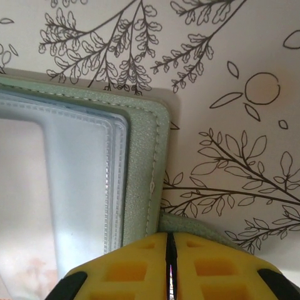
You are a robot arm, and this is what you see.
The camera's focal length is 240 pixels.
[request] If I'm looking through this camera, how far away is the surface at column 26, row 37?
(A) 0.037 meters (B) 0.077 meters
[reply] (B) 0.077 meters
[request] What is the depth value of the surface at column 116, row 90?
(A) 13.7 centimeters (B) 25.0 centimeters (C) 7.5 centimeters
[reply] (C) 7.5 centimeters
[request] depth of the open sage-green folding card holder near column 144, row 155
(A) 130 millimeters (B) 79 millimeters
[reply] (B) 79 millimeters
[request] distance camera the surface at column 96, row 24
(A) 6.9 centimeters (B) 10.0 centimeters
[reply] (A) 6.9 centimeters
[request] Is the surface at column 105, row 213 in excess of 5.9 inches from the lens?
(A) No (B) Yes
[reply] (A) No
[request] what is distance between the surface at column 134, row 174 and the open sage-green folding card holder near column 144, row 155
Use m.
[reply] 0.008 meters
